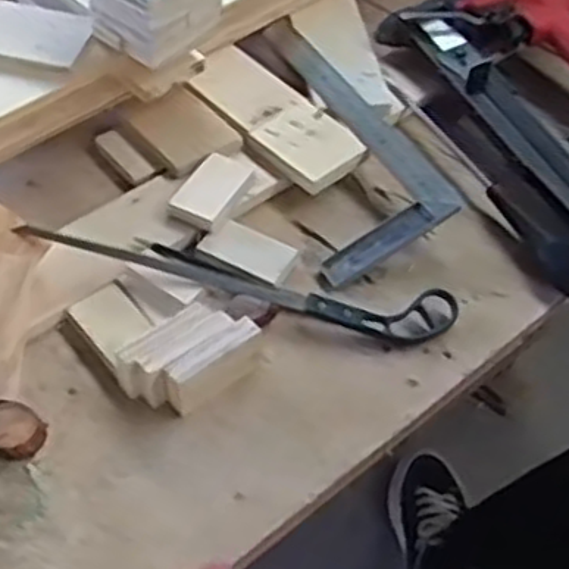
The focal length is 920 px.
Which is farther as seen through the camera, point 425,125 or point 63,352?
point 425,125

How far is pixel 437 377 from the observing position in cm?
67.7

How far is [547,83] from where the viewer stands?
859 mm

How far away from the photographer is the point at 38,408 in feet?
2.141

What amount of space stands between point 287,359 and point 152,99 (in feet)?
0.913

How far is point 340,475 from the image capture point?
2.052 ft

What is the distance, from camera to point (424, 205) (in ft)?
2.387

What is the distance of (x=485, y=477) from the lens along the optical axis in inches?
52.67

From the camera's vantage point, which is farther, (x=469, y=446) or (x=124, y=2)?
(x=469, y=446)

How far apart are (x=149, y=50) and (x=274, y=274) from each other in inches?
8.26

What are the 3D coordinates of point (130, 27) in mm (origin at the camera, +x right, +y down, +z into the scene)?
(-123, -206, 731)

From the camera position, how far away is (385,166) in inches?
30.12

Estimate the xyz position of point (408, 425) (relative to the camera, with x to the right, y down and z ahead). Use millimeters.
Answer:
(87, 99, 649)

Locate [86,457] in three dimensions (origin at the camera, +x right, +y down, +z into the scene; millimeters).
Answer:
(-134, 117, 631)

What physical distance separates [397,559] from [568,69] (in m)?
0.699

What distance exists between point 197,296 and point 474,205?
0.827 ft

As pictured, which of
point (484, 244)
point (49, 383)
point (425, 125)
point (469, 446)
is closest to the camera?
point (49, 383)

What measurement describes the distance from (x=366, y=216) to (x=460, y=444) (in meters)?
0.665

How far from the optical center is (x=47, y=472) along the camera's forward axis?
0.626 meters

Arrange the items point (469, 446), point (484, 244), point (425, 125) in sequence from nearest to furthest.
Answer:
point (484, 244) → point (425, 125) → point (469, 446)

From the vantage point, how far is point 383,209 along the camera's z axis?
79.9 cm

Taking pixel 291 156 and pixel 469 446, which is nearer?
pixel 291 156

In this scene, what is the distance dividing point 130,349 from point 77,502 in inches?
4.16
